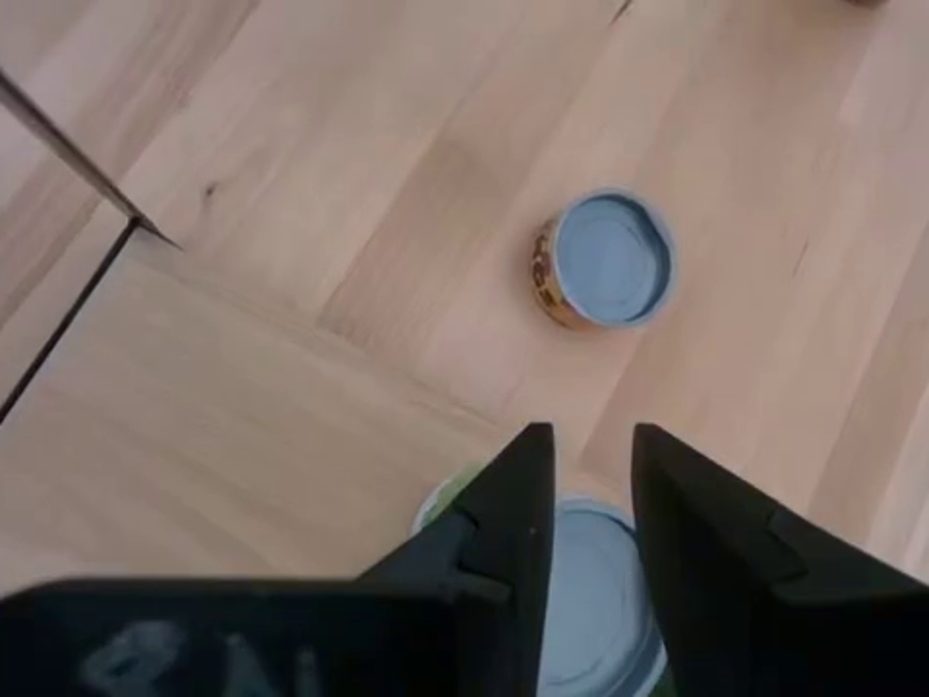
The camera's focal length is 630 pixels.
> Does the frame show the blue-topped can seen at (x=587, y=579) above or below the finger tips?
Below
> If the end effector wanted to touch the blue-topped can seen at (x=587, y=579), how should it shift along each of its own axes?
Right: 0.5 cm, down: 6.4 cm and forward: 4.3 cm
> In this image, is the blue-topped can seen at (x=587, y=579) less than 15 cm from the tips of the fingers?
Yes
